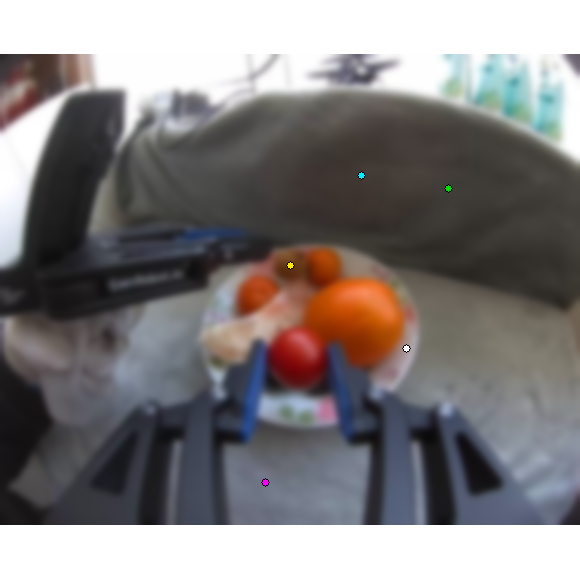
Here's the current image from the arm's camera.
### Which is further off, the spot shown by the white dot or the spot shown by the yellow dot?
the spot shown by the yellow dot

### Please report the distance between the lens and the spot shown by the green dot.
approximately 168 millimetres

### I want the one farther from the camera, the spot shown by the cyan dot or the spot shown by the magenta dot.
the spot shown by the cyan dot

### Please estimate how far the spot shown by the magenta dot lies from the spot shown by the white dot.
approximately 140 millimetres

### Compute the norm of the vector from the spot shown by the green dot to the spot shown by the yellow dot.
approximately 168 millimetres

